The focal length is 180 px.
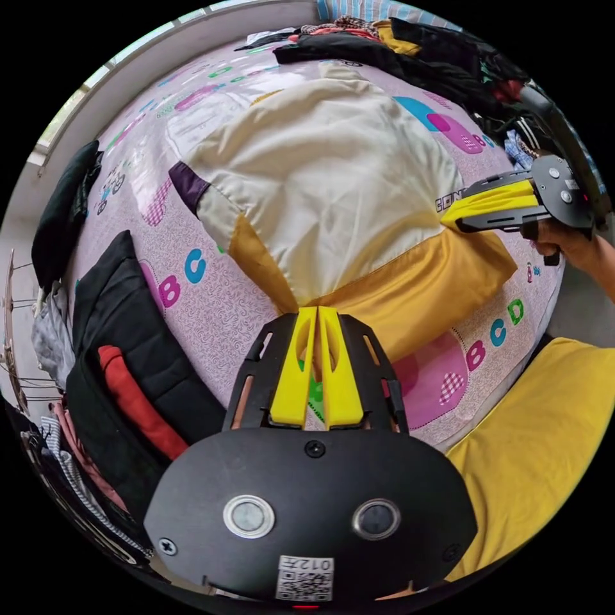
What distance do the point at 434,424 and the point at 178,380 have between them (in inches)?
19.17

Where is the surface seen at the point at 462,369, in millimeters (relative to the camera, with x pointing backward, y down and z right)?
(-256, 105, 286)

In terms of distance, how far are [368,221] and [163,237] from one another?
0.404 m

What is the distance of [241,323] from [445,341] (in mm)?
344

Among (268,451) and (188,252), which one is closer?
(268,451)

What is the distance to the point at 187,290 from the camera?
29.3 cm

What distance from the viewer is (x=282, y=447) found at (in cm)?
4.7

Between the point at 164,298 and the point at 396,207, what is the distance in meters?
0.435

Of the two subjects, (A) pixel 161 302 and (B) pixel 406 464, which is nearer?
(B) pixel 406 464

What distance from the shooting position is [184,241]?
28.3 cm

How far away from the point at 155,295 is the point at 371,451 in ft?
1.445

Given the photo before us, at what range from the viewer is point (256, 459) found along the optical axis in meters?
0.043

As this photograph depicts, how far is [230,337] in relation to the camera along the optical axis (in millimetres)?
276

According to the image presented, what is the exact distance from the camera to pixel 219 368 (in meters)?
0.294

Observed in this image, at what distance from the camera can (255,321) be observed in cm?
27.0

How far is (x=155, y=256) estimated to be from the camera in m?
0.295

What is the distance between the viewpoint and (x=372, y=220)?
0.195 m

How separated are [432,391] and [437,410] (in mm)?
49

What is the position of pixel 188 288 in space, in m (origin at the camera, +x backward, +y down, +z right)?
(-0.292, -0.047, -0.229)

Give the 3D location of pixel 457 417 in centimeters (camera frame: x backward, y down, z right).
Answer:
(-25.1, 20.8, 29.7)
